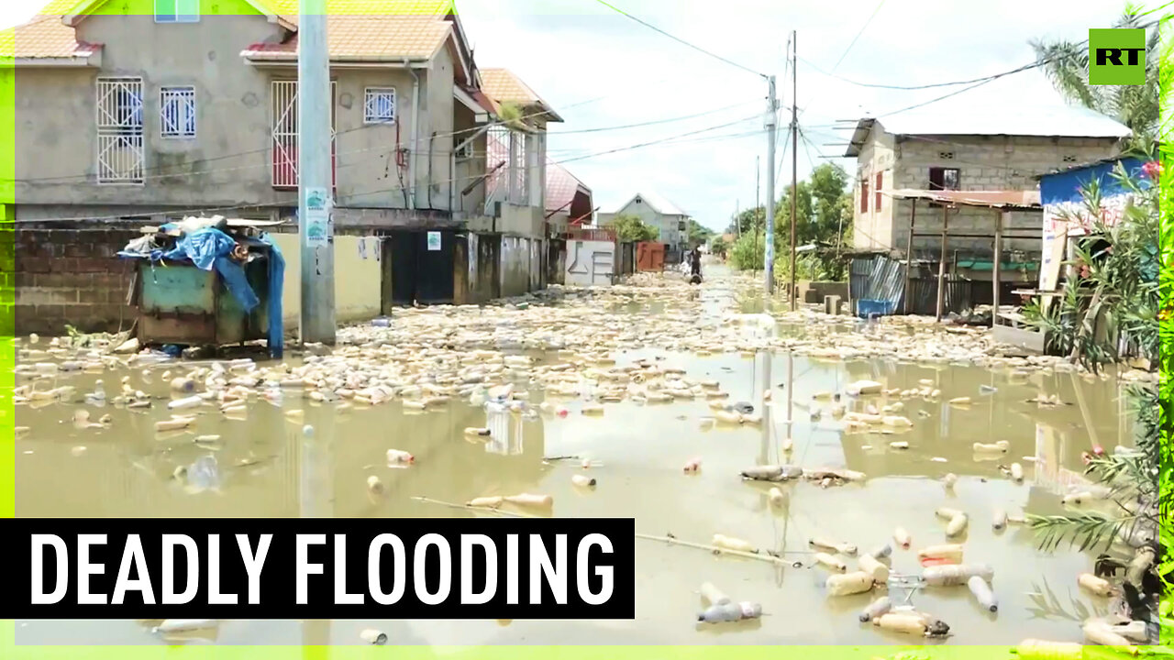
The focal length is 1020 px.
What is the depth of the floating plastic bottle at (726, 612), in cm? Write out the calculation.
Endpoints: (698, 614), (762, 609)
Physical size: about 29.2 cm
Size in pixels = sqrt((762 - 698)^2 + (614 - 609)^2) = 64 px
Depth = focal length * physical size / size in pixels = 1020 * 29.2 / 64 = 465.4 cm
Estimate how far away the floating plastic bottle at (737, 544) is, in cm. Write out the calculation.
Endpoints: (712, 539), (757, 550)
Physical size: about 26.1 cm
Size in pixels = sqrt((757 - 712)^2 + (550 - 539)^2) = 46 px
Depth = focal length * physical size / size in pixels = 1020 * 26.1 / 46 = 578.7 cm
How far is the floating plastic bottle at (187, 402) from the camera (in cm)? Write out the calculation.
Endpoints: (167, 406), (203, 399)
Physical size: about 35.5 cm
Size in pixels = sqrt((203 - 167)^2 + (406 - 399)^2) = 37 px
Depth = focal length * physical size / size in pixels = 1020 * 35.5 / 37 = 978.6 cm
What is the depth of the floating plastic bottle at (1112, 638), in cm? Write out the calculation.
Endpoints: (1082, 632), (1135, 647)
Physical size: about 22.9 cm
Size in pixels = sqrt((1135 - 1082)^2 + (647 - 632)^2) = 55 px
Depth = focal length * physical size / size in pixels = 1020 * 22.9 / 55 = 424.7 cm
